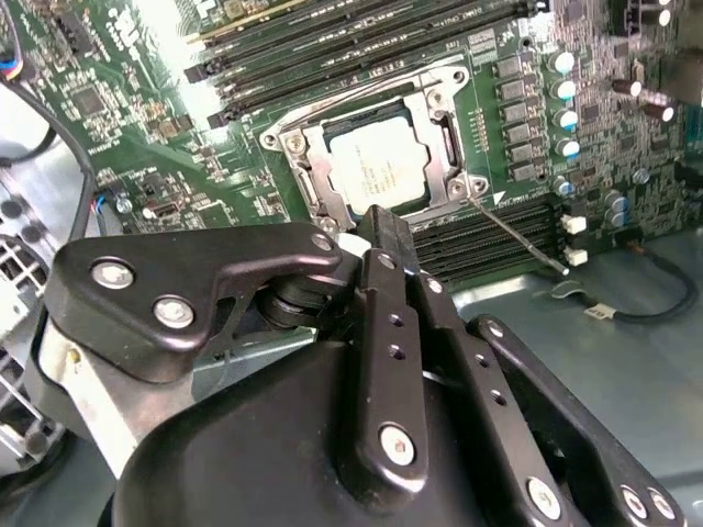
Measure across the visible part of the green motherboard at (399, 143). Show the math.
Physical size ≈ 30.1 cm
Edges: (82, 143), (685, 143)
Apparent size = 685 - 82 = 603 px
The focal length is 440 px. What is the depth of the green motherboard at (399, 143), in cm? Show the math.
Depth = focal length · physical size / apparent size = 440 · 30.1 / 603 = 22.0 cm
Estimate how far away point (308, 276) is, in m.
0.11
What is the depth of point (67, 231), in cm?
25.3
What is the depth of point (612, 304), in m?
0.22
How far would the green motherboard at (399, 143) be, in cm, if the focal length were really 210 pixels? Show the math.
Depth = focal length · physical size / apparent size = 210 · 30.1 / 603 = 10.5 cm
